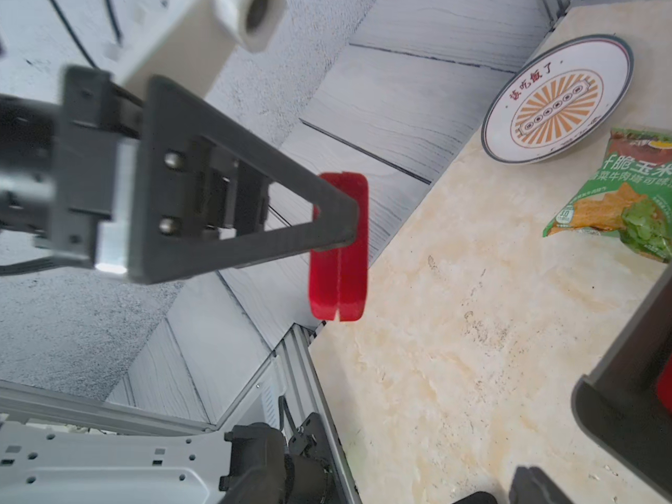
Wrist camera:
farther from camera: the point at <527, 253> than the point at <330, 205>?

yes

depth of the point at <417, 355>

450 mm

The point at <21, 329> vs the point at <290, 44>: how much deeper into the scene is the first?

118 mm

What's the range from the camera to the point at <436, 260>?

502 mm

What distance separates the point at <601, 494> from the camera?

238 mm

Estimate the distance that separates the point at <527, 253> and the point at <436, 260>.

139 mm

